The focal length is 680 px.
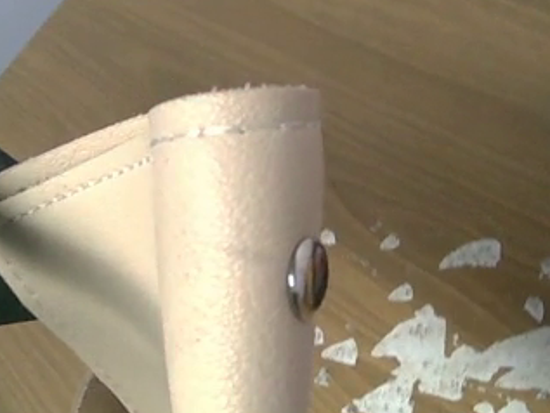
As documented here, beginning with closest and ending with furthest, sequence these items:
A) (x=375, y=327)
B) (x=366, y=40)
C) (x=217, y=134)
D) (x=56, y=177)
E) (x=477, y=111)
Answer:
(x=217, y=134) → (x=56, y=177) → (x=375, y=327) → (x=477, y=111) → (x=366, y=40)

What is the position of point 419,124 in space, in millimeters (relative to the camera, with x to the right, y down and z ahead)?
(73, -42, 354)

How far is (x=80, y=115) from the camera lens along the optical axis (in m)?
0.481

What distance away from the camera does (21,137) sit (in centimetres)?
50.1

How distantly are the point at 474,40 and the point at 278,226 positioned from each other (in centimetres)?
33.6

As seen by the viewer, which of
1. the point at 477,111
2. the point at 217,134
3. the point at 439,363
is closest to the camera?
the point at 217,134

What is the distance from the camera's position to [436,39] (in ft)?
1.229

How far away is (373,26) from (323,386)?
20.8 cm

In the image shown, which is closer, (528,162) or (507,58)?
(528,162)

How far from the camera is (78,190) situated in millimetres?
98

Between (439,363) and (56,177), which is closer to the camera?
(56,177)

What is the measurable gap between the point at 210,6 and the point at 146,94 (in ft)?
0.251

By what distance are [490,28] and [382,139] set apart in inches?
3.14

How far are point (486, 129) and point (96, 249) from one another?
0.892ft

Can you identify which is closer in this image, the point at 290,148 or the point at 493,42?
the point at 290,148

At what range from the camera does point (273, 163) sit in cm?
5.5

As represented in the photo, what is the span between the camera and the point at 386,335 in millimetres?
308

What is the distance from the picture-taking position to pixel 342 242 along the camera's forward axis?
0.340 metres

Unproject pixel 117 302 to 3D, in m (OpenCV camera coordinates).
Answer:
(-0.024, 0.015, 0.102)

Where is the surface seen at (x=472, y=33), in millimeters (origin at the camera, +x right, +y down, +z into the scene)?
(103, -90, 366)

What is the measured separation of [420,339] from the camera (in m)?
0.300

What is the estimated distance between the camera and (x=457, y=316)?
29.8cm

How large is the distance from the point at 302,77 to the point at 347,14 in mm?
48
